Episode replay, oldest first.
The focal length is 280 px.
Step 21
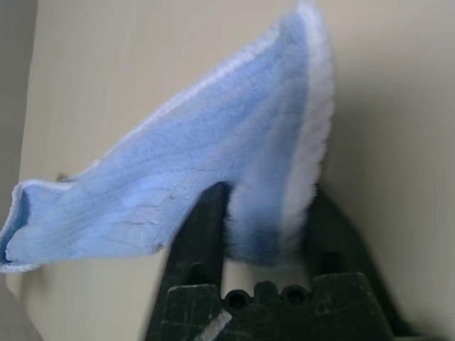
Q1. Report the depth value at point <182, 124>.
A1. 15.8 cm

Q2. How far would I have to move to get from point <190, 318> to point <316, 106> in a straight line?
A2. 8.8 cm

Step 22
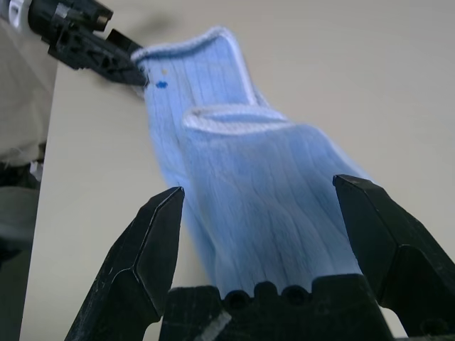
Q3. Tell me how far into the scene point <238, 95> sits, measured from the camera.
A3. 25.5 cm

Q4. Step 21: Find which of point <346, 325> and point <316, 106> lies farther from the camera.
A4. point <316, 106>

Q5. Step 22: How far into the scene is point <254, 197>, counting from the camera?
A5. 18.9 cm

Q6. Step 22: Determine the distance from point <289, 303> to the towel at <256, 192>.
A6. 13.1 cm

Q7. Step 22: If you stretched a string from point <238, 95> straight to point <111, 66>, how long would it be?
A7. 12.3 cm

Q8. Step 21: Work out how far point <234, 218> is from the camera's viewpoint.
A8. 11.7 cm

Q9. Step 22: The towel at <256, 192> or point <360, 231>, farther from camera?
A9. the towel at <256, 192>

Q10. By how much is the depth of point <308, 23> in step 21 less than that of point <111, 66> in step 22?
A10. 14.5 cm

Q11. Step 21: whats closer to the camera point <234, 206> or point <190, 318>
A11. point <190, 318>

